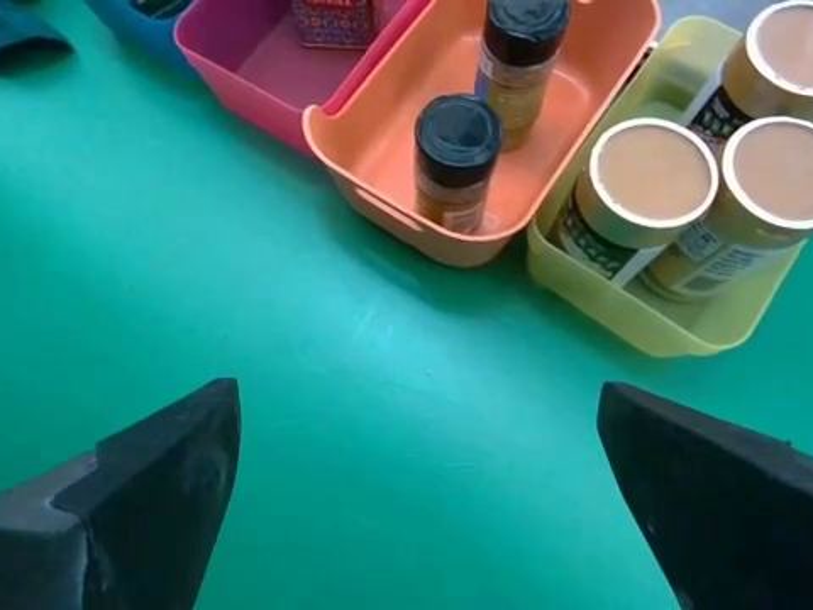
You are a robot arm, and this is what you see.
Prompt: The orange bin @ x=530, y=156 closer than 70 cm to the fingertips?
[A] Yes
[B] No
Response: A

